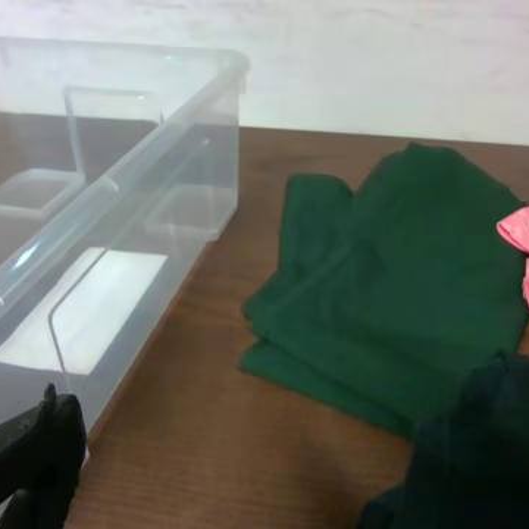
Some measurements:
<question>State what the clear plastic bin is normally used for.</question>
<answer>Storing things</answer>
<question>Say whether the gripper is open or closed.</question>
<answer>Open</answer>
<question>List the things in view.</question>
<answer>A clear plastic bin, a folded green cloth, a dark cloth-like item, part of something pink, and black gripper parts are on or above a brown wooden surface by a pale wall.</answer>
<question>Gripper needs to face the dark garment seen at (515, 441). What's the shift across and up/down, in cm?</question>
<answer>9.0 centimeters to the right; 9.5 centimeters down</answer>
